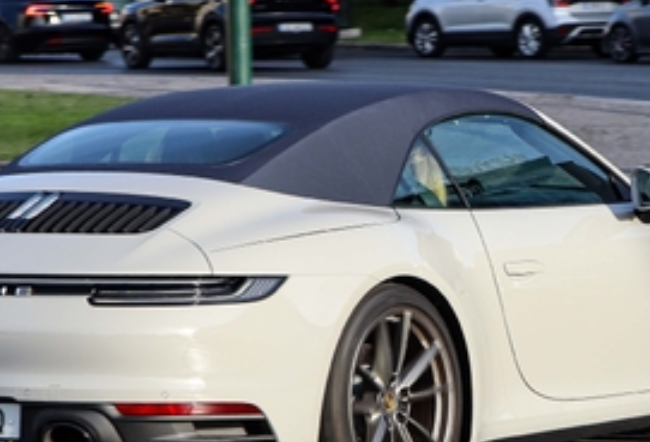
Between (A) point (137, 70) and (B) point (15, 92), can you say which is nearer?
(B) point (15, 92)

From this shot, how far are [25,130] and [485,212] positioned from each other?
17.0 meters

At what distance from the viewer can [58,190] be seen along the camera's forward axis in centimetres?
769

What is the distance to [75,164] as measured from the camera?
808 cm

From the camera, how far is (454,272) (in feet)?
25.7

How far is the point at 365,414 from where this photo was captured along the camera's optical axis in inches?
297

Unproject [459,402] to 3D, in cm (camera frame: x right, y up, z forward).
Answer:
(41, -55, 784)

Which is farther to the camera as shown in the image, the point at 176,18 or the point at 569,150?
the point at 176,18

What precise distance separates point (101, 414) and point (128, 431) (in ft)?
0.29

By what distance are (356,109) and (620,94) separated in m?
23.4

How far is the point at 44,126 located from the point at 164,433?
18389mm

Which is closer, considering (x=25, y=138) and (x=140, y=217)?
(x=140, y=217)

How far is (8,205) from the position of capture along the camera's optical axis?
25.1ft

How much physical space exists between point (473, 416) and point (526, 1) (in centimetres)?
3492

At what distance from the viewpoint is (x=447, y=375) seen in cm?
778

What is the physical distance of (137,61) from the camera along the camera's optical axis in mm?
40161

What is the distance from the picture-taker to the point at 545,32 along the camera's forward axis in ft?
138

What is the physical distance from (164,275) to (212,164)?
765 millimetres

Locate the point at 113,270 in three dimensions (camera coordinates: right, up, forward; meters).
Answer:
(-0.59, -0.14, 7.16)

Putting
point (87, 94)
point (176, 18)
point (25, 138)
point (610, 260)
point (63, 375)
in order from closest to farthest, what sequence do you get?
point (63, 375) < point (610, 260) < point (25, 138) < point (87, 94) < point (176, 18)

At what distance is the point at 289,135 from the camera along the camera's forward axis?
7966 mm

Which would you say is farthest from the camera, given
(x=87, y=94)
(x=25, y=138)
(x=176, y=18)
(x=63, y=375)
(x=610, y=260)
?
(x=176, y=18)

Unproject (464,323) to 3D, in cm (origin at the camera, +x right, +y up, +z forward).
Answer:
(42, -31, 782)
